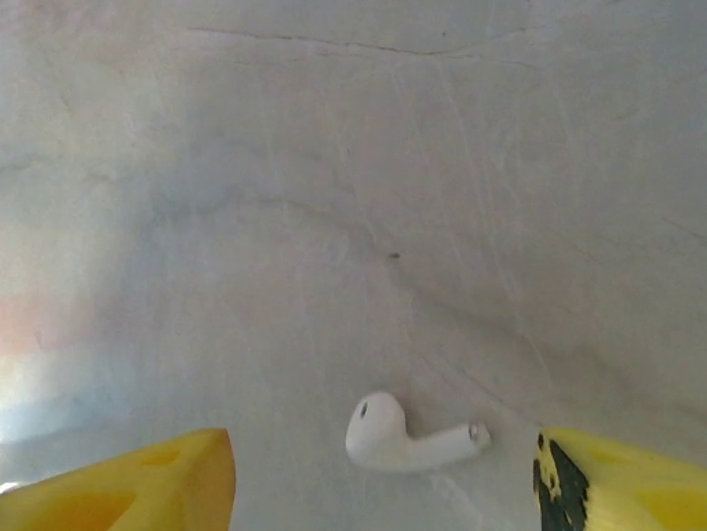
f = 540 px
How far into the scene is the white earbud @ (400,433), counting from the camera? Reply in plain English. The camera is 12.7 centimeters from the white earbud @ (400,433).
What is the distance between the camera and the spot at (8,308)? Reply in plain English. About 26.4 centimeters from the camera.
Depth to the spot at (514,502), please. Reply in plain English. The camera is 11.2 centimeters from the spot at (514,502).
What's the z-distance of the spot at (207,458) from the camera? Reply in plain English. Approximately 8.2 centimeters.
